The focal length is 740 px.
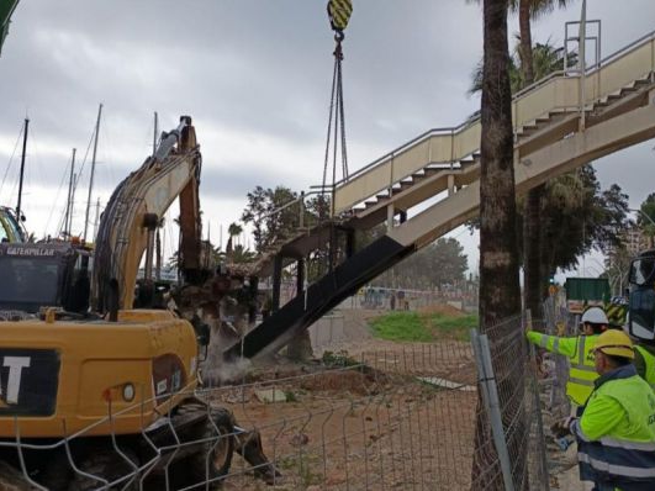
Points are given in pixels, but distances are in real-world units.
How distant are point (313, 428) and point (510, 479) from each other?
7226mm

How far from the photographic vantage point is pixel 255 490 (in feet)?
25.3

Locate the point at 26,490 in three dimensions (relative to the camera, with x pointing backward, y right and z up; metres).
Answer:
(-4.68, -1.92, -1.56)

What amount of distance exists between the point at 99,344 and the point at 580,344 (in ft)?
14.2

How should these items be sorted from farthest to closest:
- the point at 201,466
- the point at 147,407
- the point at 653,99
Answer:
the point at 653,99, the point at 201,466, the point at 147,407

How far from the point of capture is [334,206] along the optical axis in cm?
1693

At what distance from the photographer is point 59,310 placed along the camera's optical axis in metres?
6.72

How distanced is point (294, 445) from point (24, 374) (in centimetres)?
506

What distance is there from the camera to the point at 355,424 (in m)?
11.9

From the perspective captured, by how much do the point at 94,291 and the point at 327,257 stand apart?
10.3 meters

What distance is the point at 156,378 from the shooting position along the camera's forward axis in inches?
216

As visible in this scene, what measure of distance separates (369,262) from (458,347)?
5163 millimetres

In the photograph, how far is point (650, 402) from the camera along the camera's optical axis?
441 centimetres

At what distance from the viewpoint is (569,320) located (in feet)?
55.1

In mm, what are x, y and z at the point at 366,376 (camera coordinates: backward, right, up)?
(-16626, 887, -2957)

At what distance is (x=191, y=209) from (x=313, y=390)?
5.64 metres

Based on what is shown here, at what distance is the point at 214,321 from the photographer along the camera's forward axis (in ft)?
54.8

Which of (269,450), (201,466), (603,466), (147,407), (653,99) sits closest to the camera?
(603,466)

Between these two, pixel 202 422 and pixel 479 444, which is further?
pixel 202 422

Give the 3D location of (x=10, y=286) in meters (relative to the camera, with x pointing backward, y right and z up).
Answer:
(-7.52, -3.25, -0.42)

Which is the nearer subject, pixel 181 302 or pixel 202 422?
pixel 202 422

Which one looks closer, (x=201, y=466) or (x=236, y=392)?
(x=201, y=466)

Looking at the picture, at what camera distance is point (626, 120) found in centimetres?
1449
